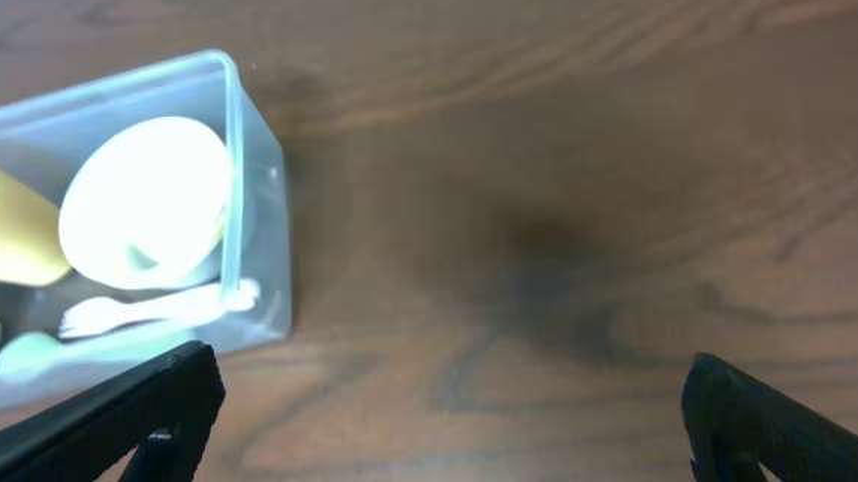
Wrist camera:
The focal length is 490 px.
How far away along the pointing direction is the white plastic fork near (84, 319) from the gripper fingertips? 20.9 cm more.
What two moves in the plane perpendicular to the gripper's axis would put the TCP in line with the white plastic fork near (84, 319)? It's 26.1 cm left and 14.4 cm down in the gripper's frame.
